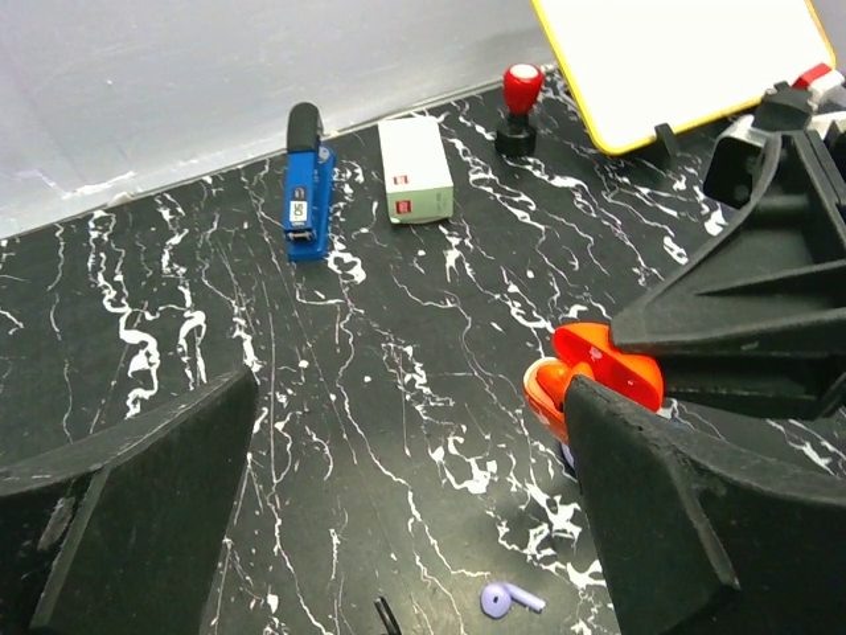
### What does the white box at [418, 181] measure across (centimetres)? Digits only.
5.5

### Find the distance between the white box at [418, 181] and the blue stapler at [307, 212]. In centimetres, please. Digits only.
9.4

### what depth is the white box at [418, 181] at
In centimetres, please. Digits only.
42.9

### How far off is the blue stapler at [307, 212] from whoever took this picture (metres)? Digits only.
0.417

